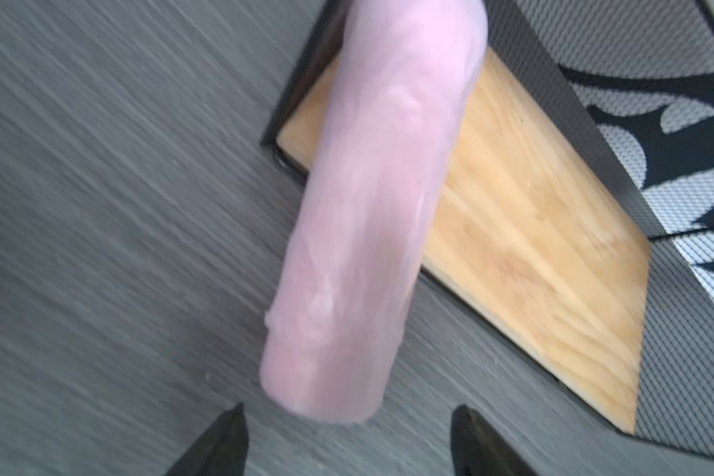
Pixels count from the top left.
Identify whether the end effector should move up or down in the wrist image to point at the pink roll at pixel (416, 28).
Up.
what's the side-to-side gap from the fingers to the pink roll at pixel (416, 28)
Right 2.3 centimetres.
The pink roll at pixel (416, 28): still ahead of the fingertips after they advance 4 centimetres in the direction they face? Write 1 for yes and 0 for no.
1
